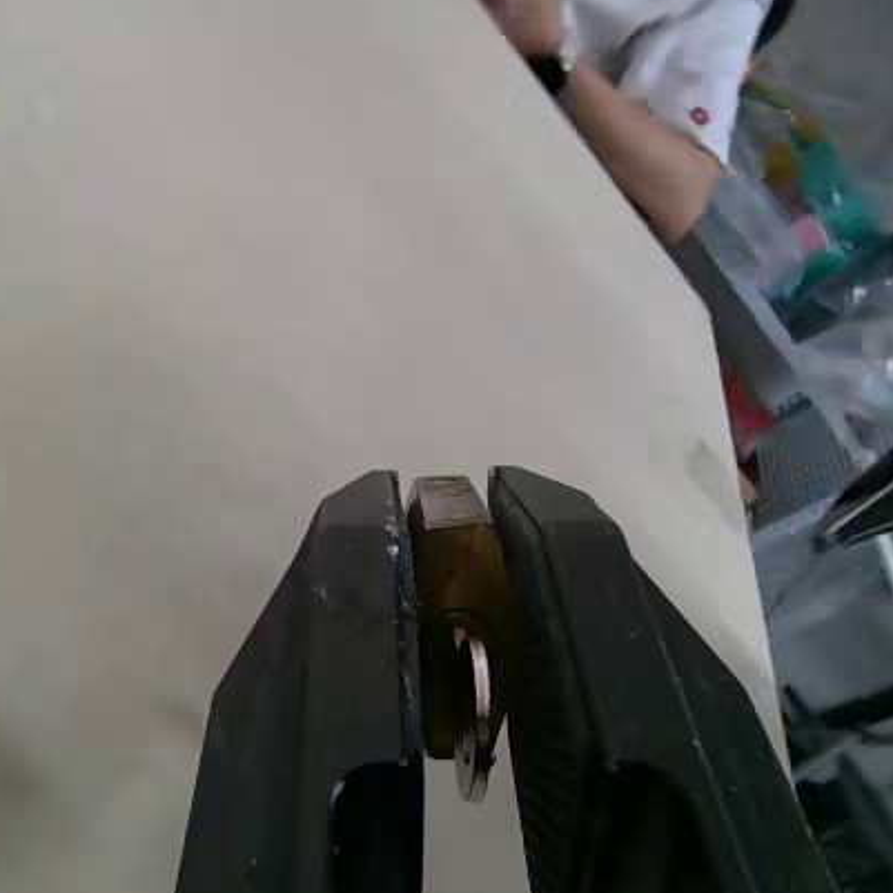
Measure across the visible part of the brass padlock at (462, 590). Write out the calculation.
Actual size ≈ 3.2 cm
Opposite edges: (454, 477), (477, 799)
Apparent size = sqrt((477 - 454)^2 + (799 - 477)^2) = 323 px
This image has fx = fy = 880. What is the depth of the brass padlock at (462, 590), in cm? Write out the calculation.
Distance = focal length * actual size / apparent size = 880 * 3.2 / 323 = 8.7 cm
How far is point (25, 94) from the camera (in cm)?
17.9
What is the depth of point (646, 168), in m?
0.821
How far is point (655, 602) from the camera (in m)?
0.073
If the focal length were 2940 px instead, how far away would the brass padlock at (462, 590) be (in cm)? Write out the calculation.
Distance = focal length * actual size / apparent size = 2940 * 3.2 / 323 = 29.1 cm
